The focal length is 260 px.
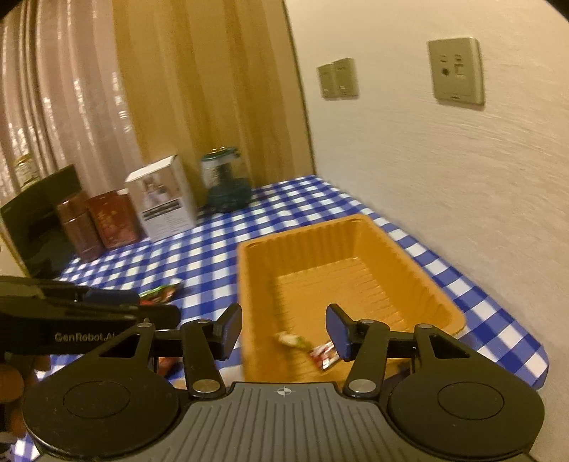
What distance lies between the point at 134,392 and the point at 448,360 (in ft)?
0.276

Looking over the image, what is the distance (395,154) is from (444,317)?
1.019 ft

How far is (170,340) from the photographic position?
0.268ft

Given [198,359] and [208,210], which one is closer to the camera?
[198,359]

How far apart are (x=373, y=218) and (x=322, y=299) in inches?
9.46

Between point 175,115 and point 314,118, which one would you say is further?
point 314,118

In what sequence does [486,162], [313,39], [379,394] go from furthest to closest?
[313,39] → [486,162] → [379,394]

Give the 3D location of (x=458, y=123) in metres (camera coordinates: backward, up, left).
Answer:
(-0.261, 0.157, -0.226)

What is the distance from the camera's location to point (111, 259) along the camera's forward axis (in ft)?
2.005

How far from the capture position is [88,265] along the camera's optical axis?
0.605m

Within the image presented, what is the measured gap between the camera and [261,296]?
13.74 inches

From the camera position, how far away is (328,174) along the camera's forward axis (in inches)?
29.38

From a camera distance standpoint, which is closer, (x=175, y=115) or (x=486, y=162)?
(x=486, y=162)

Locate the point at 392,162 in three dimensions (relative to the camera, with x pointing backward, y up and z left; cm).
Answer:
(-43.9, 15.2, -19.9)

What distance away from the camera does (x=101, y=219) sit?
23.92 inches

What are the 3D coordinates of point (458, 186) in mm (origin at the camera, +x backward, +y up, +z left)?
(-303, 81, -242)

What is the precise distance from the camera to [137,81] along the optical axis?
0.554 metres

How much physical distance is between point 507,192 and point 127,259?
0.766 metres

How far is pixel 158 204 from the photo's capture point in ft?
1.998

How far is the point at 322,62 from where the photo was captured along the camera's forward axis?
0.529 meters

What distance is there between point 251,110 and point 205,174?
0.238 metres

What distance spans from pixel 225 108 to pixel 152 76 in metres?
0.241

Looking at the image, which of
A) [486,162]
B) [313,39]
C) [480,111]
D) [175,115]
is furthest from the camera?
[175,115]
